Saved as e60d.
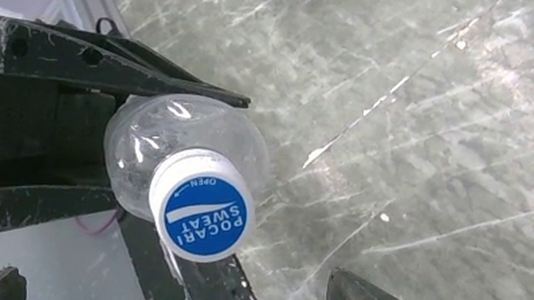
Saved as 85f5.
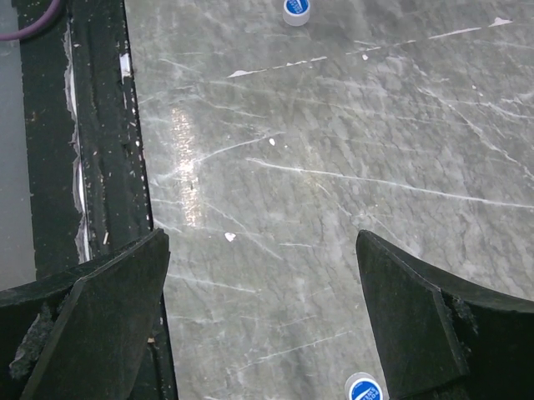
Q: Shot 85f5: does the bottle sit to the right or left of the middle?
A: right
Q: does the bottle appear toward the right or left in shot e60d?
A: left
